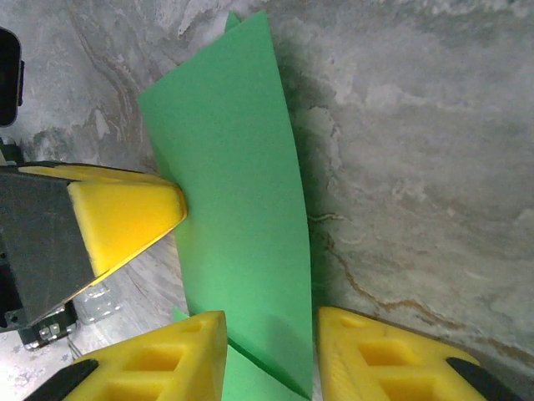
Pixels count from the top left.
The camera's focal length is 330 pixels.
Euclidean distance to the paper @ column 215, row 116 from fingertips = 0.067 metres.
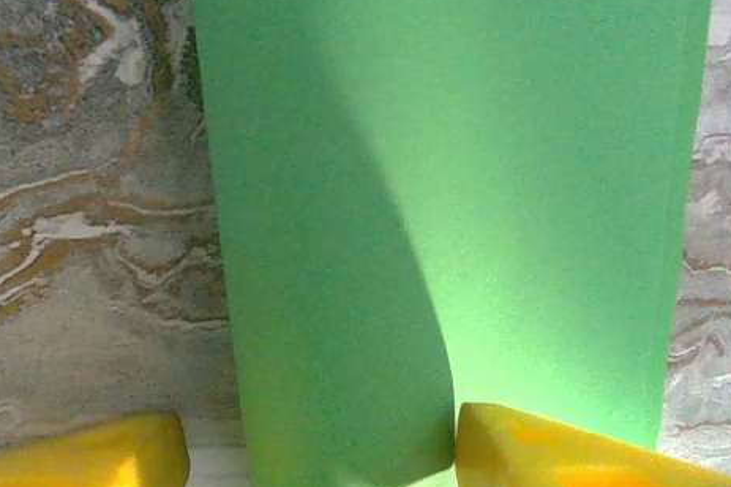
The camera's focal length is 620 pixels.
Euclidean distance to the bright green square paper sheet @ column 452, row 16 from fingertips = 0.065 metres.
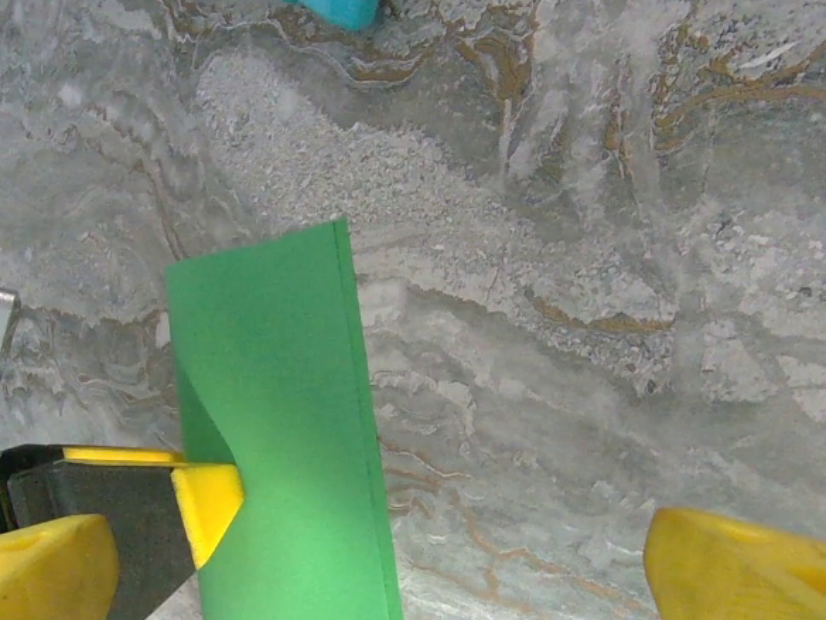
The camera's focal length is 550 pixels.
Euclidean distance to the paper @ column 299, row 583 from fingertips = 0.131 metres.
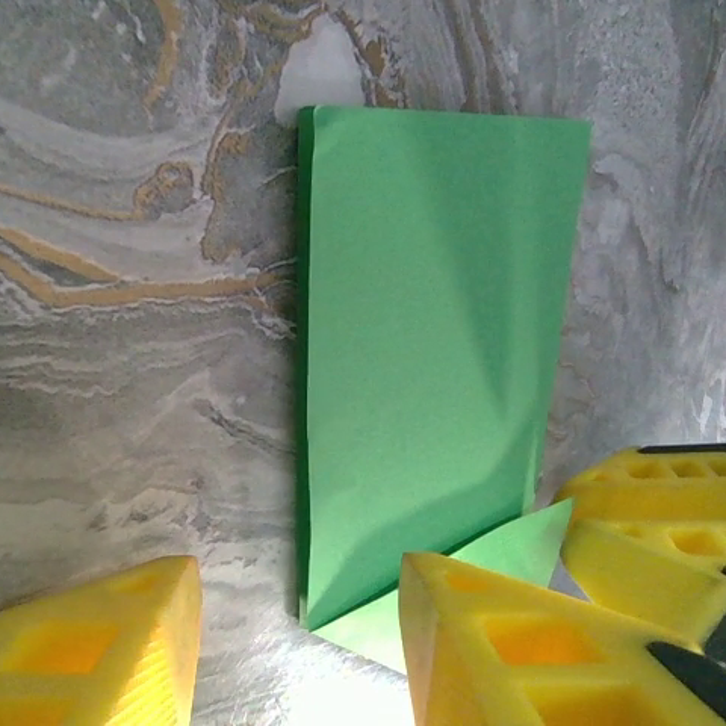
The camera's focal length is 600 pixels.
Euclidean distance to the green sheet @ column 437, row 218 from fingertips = 0.073 metres.
